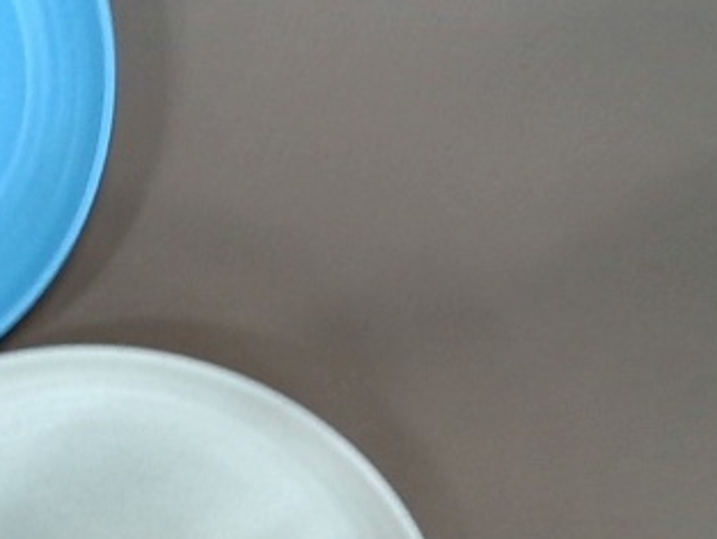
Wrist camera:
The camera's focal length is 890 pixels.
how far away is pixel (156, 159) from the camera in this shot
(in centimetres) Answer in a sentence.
The depth is 27 cm.
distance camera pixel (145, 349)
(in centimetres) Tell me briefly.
Roughly 26 cm.
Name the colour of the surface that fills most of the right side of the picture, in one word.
Brown
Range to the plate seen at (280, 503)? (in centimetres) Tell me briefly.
Close to 28 cm.
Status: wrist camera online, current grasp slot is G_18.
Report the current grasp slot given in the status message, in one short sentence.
The current grasp slot is G_18.
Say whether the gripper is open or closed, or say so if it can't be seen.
The gripper can't be seen in this photo, so I can't tell whether it is open or closed.
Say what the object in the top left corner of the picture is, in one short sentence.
It is part of a round blue dish that looks like a plate.
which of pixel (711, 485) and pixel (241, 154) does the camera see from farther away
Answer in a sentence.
Pixel (711, 485) is the more distant one.
